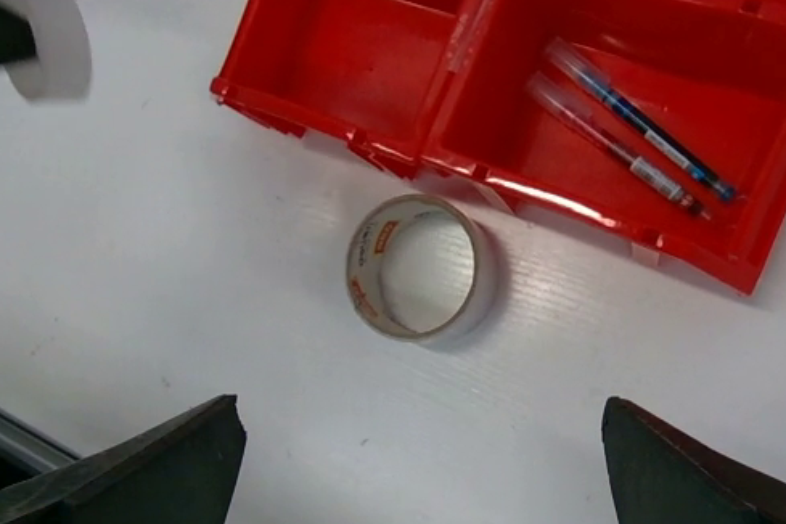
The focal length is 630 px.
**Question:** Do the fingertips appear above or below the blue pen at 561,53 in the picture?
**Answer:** Below.

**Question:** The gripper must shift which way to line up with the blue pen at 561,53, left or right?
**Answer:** Right.

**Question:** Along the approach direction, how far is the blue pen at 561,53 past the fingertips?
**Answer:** About 0.287 metres.

